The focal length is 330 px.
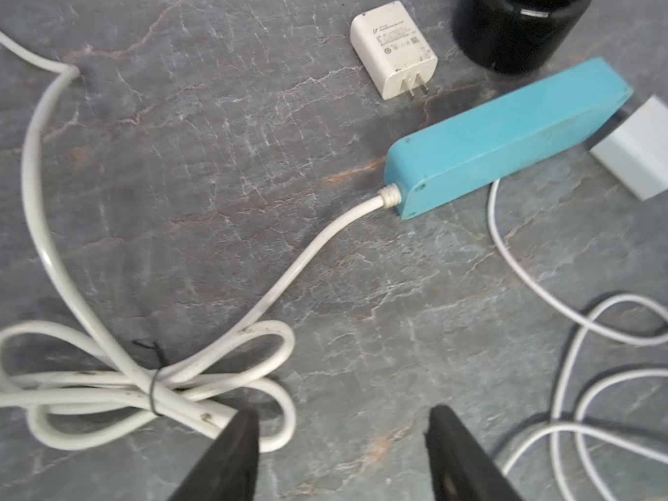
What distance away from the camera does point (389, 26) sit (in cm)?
25.1

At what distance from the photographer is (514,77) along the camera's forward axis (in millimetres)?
270

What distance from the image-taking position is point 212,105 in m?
0.260

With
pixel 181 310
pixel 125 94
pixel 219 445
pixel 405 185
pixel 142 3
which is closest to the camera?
pixel 219 445

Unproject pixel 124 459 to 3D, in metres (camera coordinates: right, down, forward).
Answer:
(-0.123, 0.115, 0.198)

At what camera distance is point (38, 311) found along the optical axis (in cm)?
21.9

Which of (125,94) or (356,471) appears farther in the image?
(125,94)

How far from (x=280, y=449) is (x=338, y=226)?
0.430 ft

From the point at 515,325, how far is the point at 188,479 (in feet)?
0.688

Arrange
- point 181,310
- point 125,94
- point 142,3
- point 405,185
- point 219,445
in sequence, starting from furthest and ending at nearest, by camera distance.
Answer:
1. point 142,3
2. point 125,94
3. point 181,310
4. point 405,185
5. point 219,445

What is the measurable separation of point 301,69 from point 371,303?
18.9 cm

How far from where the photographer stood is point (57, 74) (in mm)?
266

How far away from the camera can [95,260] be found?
0.228m

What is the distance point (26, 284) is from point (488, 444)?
313mm

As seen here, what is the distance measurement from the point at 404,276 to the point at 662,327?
0.569 feet

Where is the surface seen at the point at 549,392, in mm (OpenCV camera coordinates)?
(135, 83, 208)

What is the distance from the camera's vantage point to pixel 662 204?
0.240 metres

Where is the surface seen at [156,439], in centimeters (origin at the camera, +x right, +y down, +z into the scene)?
(-10.5, 10.5, 20.1)

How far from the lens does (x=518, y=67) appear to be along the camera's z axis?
0.262 meters

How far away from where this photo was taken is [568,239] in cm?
23.3

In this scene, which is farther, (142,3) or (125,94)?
(142,3)

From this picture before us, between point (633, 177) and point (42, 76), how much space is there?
0.460 meters
